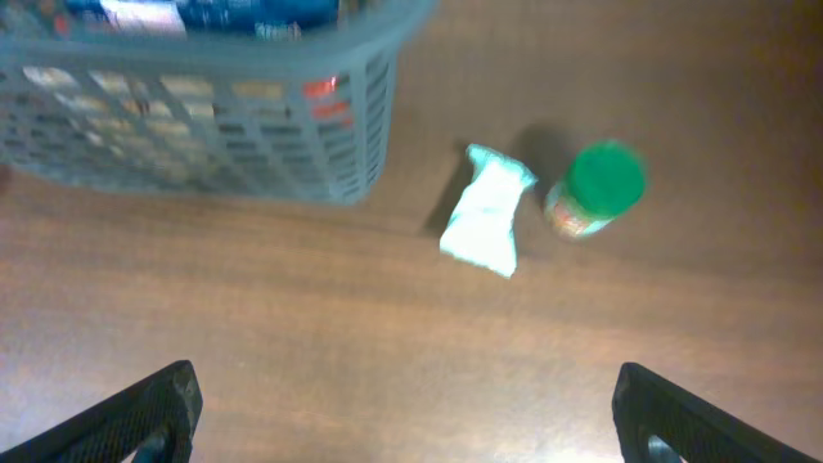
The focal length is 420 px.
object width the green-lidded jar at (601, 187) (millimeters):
60
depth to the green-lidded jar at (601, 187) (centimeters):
36
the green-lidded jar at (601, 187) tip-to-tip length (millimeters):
100
